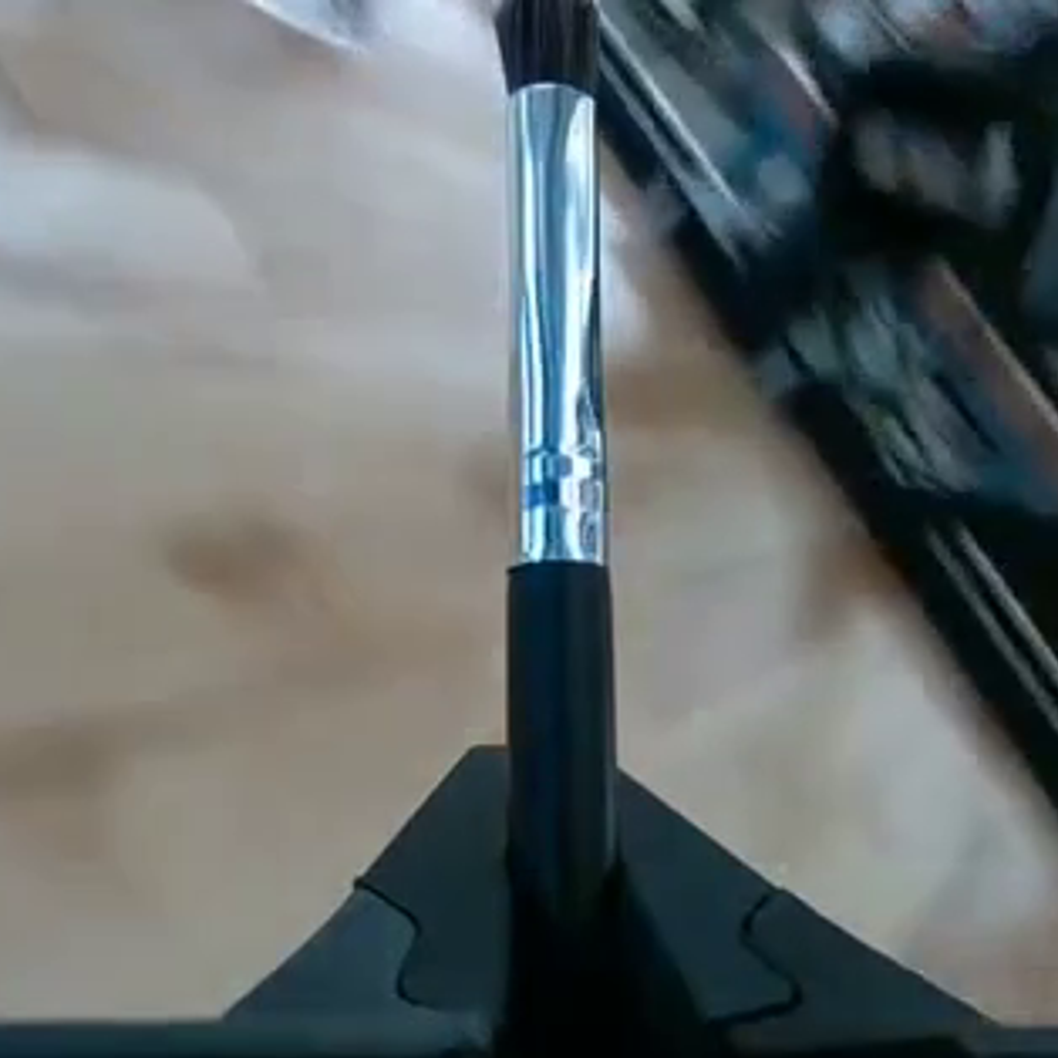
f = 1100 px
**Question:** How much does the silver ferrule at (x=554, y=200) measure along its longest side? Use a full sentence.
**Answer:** The maximum extent of the silver ferrule at (x=554, y=200) is roughly 4.0 centimeters.

